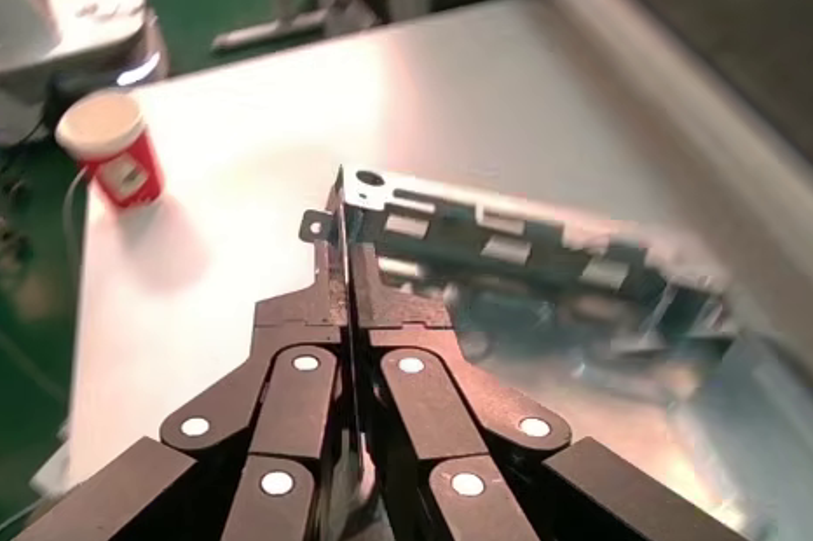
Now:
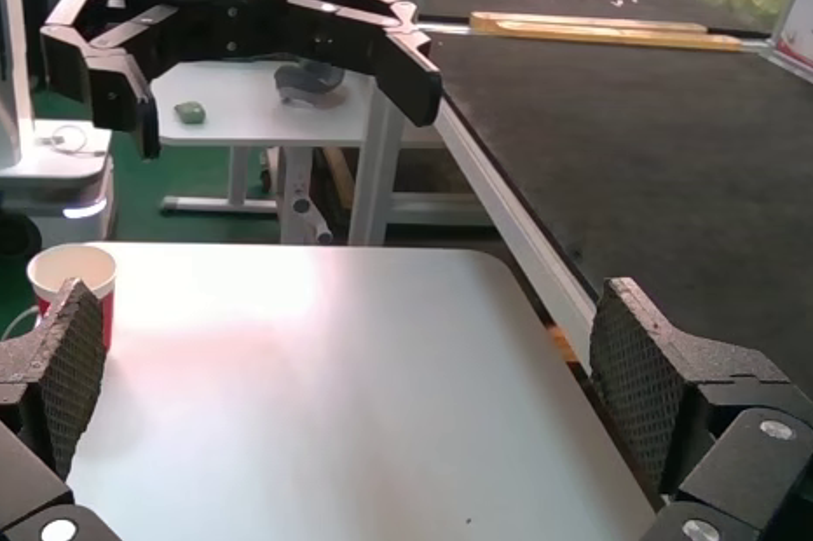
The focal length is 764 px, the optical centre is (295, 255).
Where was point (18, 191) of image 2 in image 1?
[70, 69]
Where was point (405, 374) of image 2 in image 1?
[463, 143]
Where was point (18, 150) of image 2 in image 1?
[58, 29]
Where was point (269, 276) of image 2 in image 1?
[309, 80]
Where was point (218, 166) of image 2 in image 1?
out of view
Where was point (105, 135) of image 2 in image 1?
out of view
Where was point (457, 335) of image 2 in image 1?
[515, 90]
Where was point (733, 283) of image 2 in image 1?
out of view
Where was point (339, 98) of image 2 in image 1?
out of view
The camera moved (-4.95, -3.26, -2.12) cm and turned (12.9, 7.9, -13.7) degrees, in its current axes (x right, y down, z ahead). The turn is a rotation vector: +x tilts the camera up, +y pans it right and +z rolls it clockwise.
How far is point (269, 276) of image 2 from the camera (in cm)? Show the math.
Same point in image 1: (309, 80)
Lens distortion: small
Without the rotation = (309, 80) rotated by (-12.9, -7.9, 13.7) degrees = (225, 249)
Shift in x = 225 - 269 = -44 px
Pixels from centre = 225 - 295 = -70 px
Depth = (focal length · move right - pixels from centre · move ahead) / shift = (764 · (-4.95) - (-70) · (-2.12)) / (-44) = (-3781.8 - 148.4) / (-44) = -3930.2 / (-44) = 89.3 cm
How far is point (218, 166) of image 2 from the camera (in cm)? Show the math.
Same point in image 1: out of view, so can't triangulate
Depth ≈ 262.7 cm
